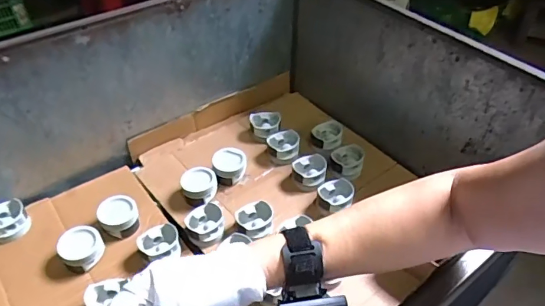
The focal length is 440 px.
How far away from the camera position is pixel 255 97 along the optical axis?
3.964 feet

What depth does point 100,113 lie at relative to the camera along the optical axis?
0.93m

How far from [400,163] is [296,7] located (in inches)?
17.65

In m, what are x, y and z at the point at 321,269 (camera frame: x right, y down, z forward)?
(0.044, 0.106, 0.398)

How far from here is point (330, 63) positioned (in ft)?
3.57

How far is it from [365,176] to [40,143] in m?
0.69

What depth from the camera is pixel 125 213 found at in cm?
86.6

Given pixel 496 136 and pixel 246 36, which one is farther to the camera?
pixel 246 36

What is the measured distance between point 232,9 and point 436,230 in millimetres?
759

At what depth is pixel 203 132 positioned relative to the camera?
112.0cm

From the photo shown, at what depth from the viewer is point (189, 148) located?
1.09m

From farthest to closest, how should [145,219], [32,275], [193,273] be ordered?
[145,219] > [32,275] > [193,273]

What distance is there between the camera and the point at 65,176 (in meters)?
0.98

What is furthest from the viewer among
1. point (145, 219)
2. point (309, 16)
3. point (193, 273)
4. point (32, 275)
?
point (309, 16)

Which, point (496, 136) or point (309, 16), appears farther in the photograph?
point (309, 16)

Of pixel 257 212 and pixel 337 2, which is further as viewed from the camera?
pixel 337 2

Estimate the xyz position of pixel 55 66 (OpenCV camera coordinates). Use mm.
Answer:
(-396, -158, 815)

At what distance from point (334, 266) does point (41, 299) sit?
2.046ft

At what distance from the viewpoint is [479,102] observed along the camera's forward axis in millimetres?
833

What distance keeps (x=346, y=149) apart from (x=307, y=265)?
646 mm

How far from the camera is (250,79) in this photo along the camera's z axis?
1184mm

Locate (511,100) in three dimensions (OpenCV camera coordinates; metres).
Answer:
(0.423, -0.093, 0.785)

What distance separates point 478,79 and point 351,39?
30.6cm
